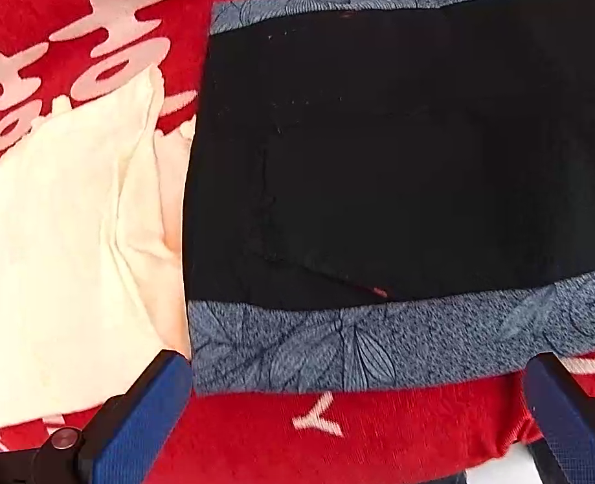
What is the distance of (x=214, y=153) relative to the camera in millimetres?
297

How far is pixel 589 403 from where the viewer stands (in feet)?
0.23

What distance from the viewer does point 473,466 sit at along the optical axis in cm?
27.3

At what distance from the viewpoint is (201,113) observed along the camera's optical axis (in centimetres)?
31.8

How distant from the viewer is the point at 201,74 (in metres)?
0.35

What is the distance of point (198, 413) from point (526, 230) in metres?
0.28

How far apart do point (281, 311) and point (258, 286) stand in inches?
0.89

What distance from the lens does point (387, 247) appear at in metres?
0.25

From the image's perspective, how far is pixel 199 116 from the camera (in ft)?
1.04

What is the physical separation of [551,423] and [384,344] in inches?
6.42

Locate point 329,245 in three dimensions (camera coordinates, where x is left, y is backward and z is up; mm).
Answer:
(-21, -261, -3)

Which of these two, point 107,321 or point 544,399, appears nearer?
point 544,399

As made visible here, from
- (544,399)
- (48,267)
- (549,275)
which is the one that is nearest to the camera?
(544,399)

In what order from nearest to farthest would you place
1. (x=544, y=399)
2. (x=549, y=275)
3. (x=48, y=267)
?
(x=544, y=399) → (x=549, y=275) → (x=48, y=267)

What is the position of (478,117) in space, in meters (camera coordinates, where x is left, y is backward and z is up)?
(-0.131, -0.261, 0.092)

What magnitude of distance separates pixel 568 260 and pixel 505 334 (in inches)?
2.63

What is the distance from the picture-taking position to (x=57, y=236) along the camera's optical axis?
32.9 cm

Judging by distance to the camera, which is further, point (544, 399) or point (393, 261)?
point (393, 261)

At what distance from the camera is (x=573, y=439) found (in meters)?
0.07

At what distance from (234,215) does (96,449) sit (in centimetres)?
21.4

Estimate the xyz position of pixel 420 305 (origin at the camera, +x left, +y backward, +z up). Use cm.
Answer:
(-7.8, -24.4, -4.1)

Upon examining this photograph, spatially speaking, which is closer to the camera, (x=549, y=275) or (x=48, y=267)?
(x=549, y=275)

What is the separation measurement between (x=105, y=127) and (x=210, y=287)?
20.9cm
